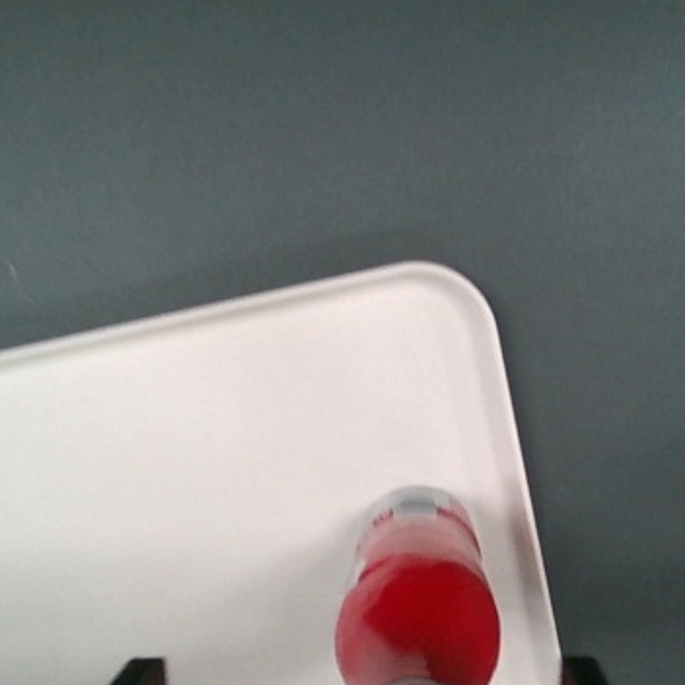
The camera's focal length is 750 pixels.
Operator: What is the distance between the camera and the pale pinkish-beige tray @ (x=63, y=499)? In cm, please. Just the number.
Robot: 30.9
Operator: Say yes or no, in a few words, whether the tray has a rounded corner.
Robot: Yes, it has a rounded corner.
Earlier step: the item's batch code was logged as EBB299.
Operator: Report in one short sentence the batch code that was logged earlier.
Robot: The batch code logged earlier was EBB299.
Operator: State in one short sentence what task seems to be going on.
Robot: A gripper seems to be picking up or placing a red object on a tray.
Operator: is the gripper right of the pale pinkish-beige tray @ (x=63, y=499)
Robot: Yep.
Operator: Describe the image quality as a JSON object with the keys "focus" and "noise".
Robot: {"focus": "slightly soft", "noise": "some visible grain"}
